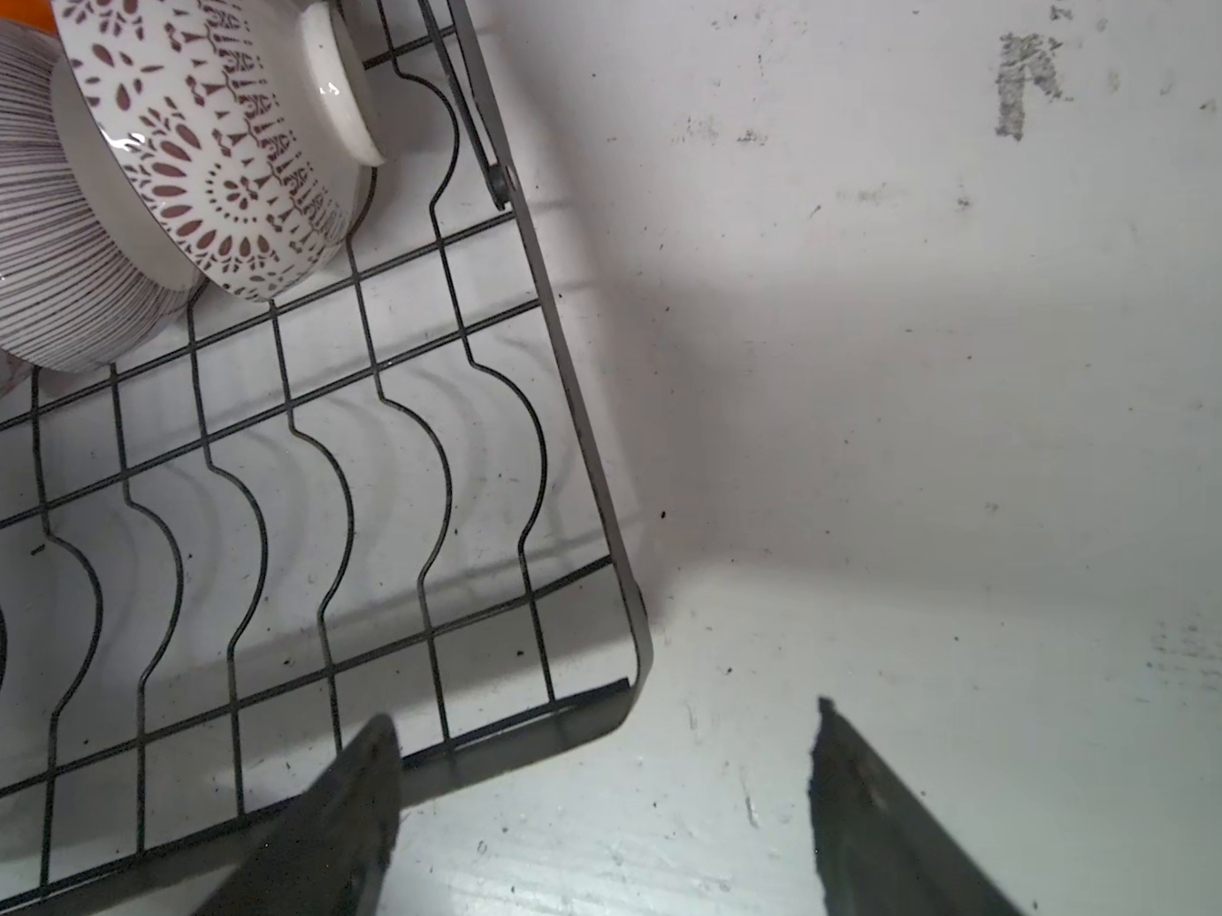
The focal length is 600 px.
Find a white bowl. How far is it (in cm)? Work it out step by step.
Position in the image: (219, 83)
Edges: (108, 144), (326, 6)
Size in pixels = √((326 − 108)² + (144 − 6)²) = 258 px
Real size ≈ 7.6 cm
Depth = focal length × real size / size in pixels = 600 × 7.6 / 258 = 17.7 cm
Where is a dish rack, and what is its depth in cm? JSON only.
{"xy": [261, 536], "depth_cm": 22.6}
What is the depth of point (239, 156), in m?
0.17
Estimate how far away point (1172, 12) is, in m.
0.23
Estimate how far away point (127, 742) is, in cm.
22.0
